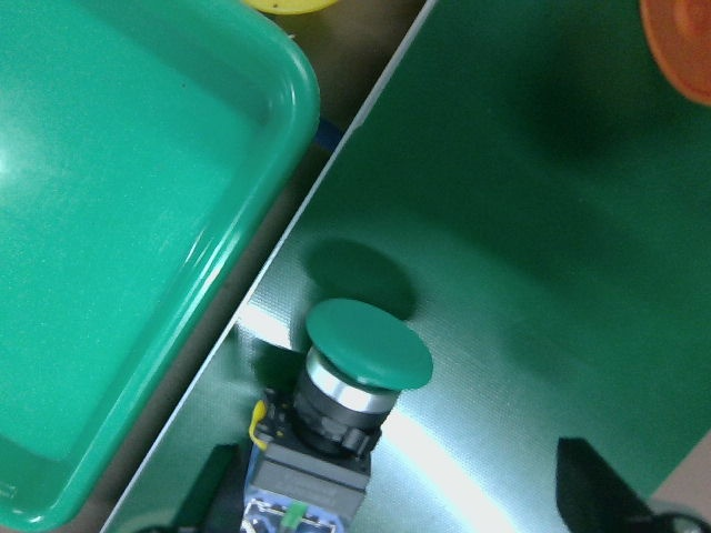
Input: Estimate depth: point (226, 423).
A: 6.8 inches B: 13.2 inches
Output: A
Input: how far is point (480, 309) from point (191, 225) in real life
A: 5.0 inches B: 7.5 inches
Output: A
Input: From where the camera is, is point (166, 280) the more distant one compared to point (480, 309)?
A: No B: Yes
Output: B
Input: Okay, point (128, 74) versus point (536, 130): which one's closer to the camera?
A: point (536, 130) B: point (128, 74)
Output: A
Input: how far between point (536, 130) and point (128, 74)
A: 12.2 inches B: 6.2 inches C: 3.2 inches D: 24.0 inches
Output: B
